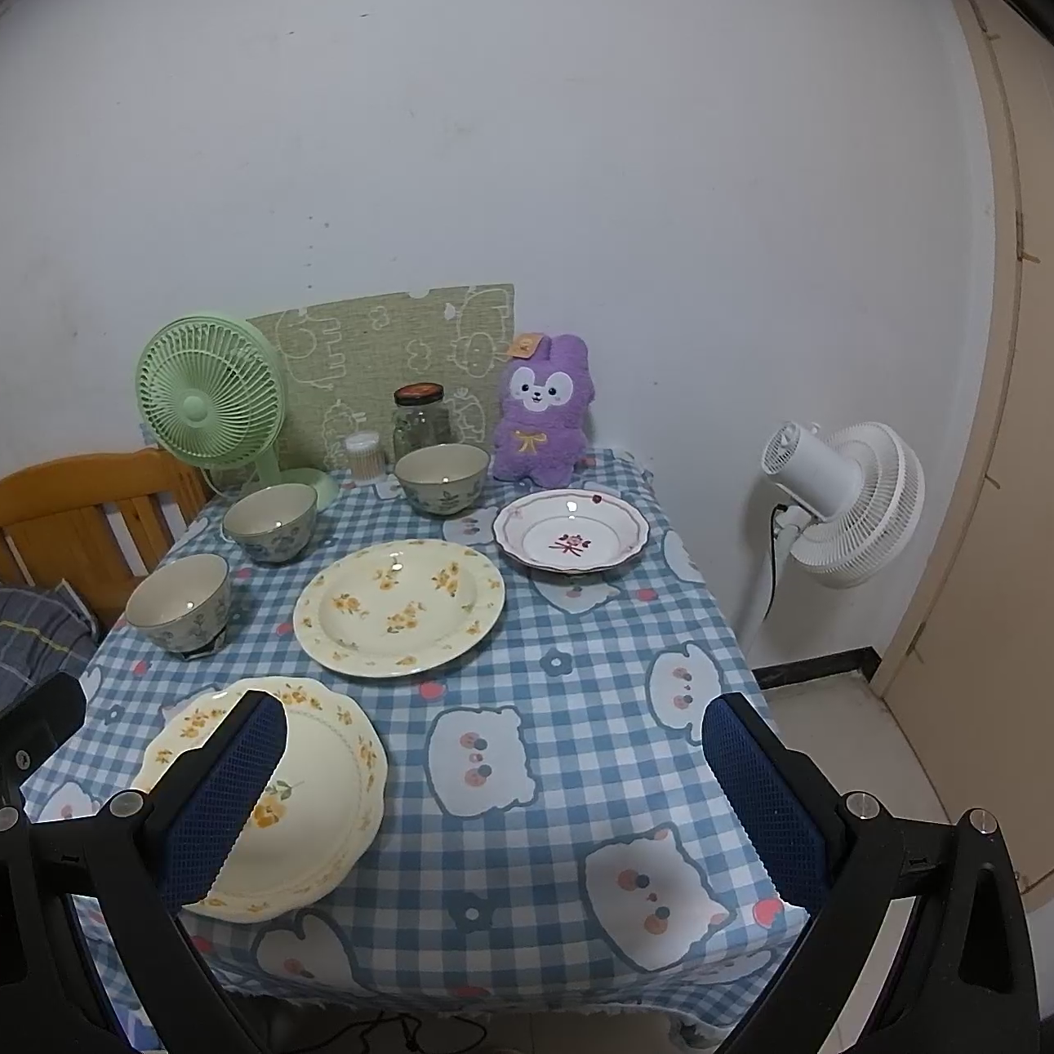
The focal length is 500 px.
Operator: When swapping the purple plush toy seen at (x=540, y=440) and the white fan seen at (x=853, y=484), which object travels toward the right of the frame: the purple plush toy seen at (x=540, y=440) or the white fan seen at (x=853, y=484)?
Robot: the purple plush toy
Operator: If the white fan seen at (x=853, y=484) were stacked directly on top of the purple plush toy seen at (x=540, y=440), which way would the white fan seen at (x=853, y=484) have to shift sideways in the image: right or left?
Robot: left
